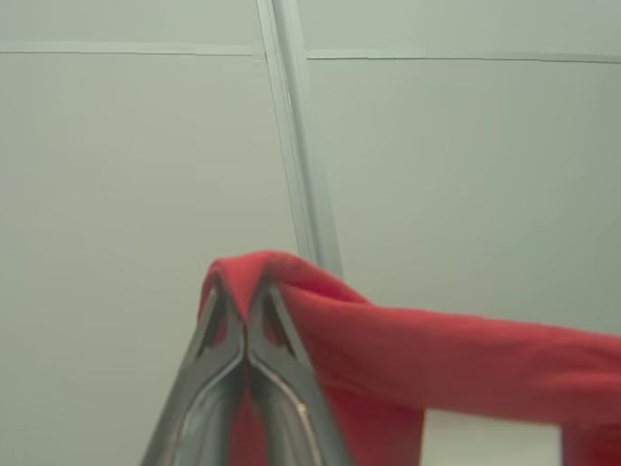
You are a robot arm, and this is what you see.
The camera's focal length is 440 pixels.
Find the distance between point (606, 194) and the camera. (Unit: metres) Number only.
0.906

Find the distance between the vertical metal post located at (293, 139) and the camera. (Unit: metres) Number only.
0.703

Find the distance between point (498, 149) and the camera. (Unit: metres) Number only.
0.836

Find the distance between point (109, 226) and the camera. (Unit: metres) Number only.
0.582

Find the distance between point (101, 358) and the camera. (Unit: metres) Number only.
0.550

Find the distance between point (612, 285) and the camera. (Unit: metres) Number only.
0.871

